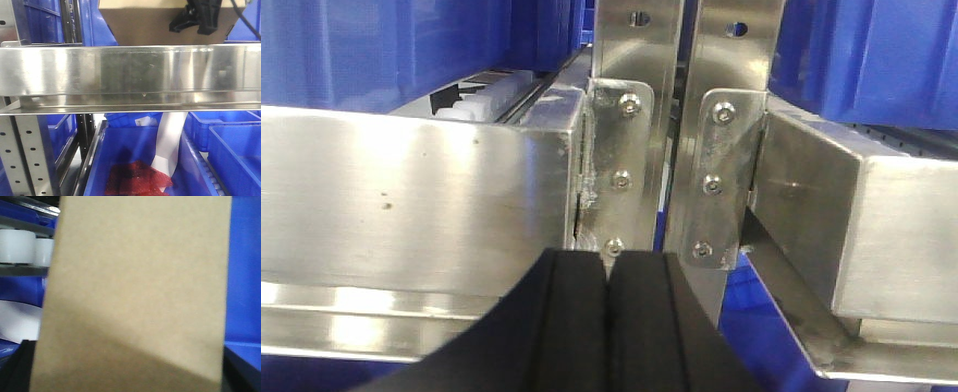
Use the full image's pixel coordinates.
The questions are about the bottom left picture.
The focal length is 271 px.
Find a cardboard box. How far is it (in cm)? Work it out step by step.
Location: (136, 270)
Endpoints: (47, 287), (225, 297)
Size in pixels = sqrt((225 - 47)^2 + (297 - 287)^2) = 178 px
Actual size ≈ 5.2 cm
Depth = focal length * actual size / size in pixels = 271 * 5.2 / 178 = 7.9 cm
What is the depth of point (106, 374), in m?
0.077
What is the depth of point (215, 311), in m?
0.078
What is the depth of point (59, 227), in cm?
8.4
